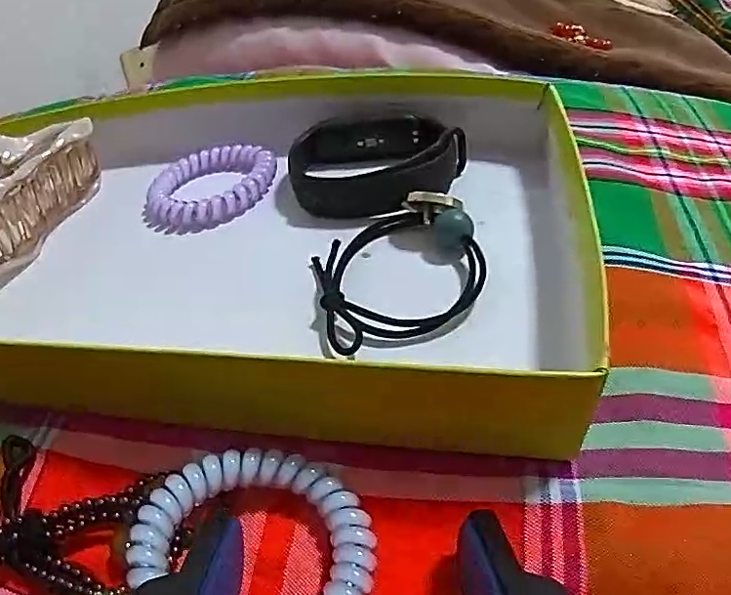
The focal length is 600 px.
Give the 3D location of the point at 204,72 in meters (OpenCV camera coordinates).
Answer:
(-0.134, -0.195, 0.477)

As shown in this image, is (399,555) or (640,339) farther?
(640,339)

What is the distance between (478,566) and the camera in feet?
0.317

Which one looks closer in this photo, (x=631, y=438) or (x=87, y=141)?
(x=631, y=438)

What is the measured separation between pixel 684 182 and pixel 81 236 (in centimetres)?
24.9

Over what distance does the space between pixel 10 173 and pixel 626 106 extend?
0.282 metres

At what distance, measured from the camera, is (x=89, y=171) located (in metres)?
0.246

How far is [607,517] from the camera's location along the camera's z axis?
12.3cm

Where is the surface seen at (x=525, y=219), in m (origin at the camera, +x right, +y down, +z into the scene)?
(0.056, -0.028, 0.207)

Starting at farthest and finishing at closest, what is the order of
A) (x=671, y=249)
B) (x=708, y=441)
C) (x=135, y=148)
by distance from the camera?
(x=135, y=148) > (x=671, y=249) > (x=708, y=441)

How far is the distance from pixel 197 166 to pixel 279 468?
0.155 metres

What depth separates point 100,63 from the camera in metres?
1.055

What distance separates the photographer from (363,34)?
420 mm

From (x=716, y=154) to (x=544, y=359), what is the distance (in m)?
0.165

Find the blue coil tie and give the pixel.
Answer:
(339, 552)

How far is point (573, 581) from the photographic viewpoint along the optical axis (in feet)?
0.367

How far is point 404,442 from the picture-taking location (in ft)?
0.455

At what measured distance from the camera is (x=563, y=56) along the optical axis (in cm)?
39.1
